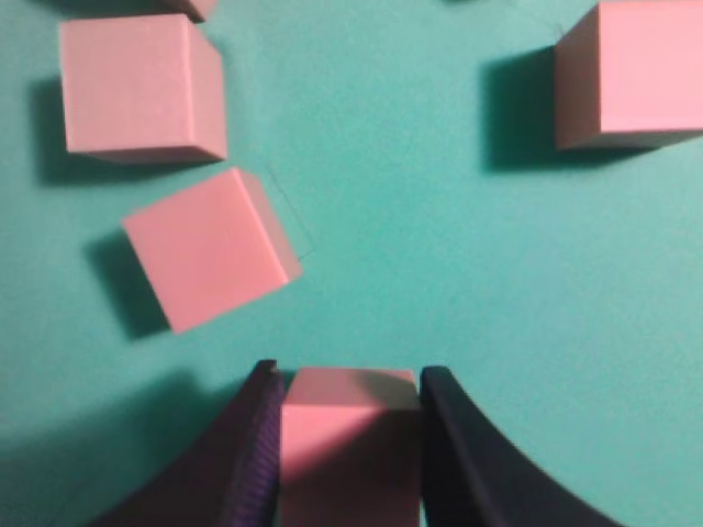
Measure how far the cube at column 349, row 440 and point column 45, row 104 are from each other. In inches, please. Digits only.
5.0
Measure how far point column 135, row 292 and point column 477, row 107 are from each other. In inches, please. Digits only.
4.4
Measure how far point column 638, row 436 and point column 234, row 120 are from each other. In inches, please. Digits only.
5.8
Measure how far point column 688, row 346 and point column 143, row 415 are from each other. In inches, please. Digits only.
6.2
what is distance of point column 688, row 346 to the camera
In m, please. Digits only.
0.157
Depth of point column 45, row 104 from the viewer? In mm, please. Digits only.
155
